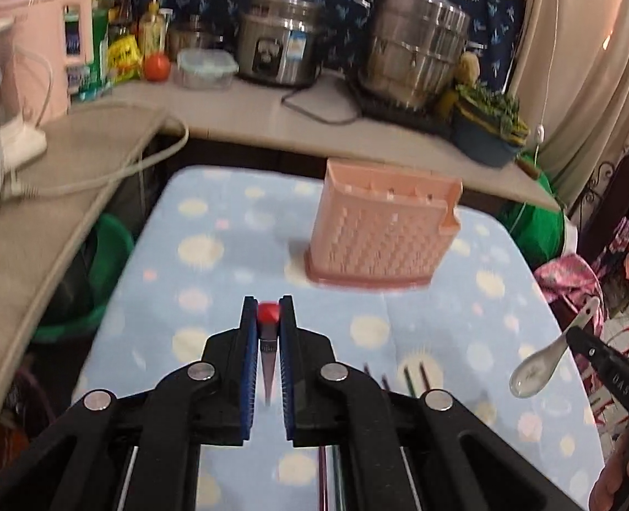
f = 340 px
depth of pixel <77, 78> Roughly 52 cm.
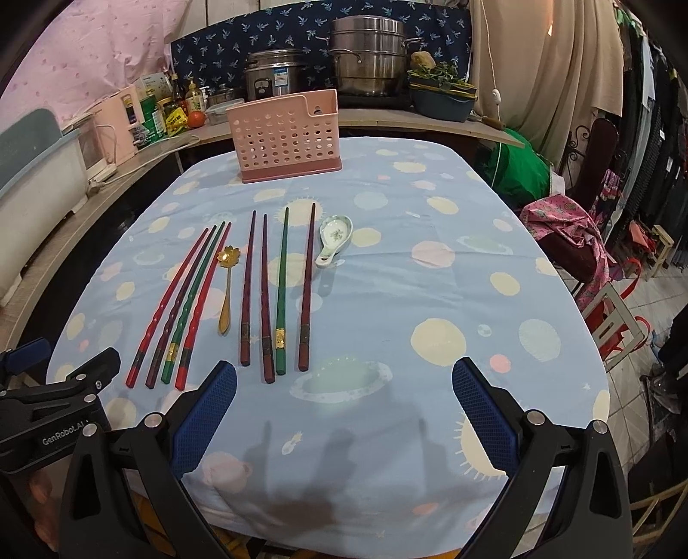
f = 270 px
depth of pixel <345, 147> Roughly 54 cm.
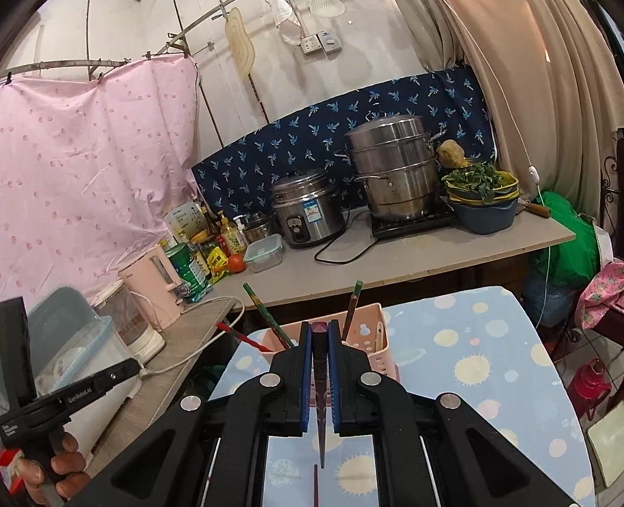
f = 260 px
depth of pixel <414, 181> Roughly 70 cm.
